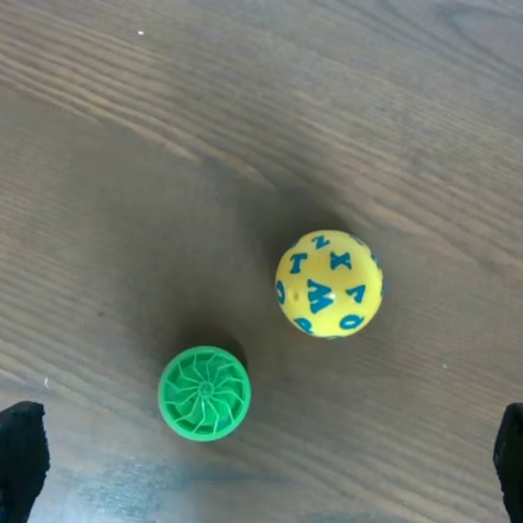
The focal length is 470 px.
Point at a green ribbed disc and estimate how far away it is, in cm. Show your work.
Location: (205, 390)
Edges: (204, 346), (204, 440)
Apparent size = 440 − 346 = 94 px
Actual size ≈ 5.1 cm
Depth = focal length × actual size / apparent size = 470 × 5.1 / 94 = 25.5 cm
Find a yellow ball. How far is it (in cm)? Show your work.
Location: (330, 275)
Edges: (276, 284), (382, 284)
Apparent size = 382 − 276 = 106 px
Actual size ≈ 6.0 cm
Depth = focal length × actual size / apparent size = 470 × 6.0 / 106 = 26.6 cm
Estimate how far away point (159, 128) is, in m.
0.347
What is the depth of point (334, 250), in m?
0.265
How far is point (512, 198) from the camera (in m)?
0.379
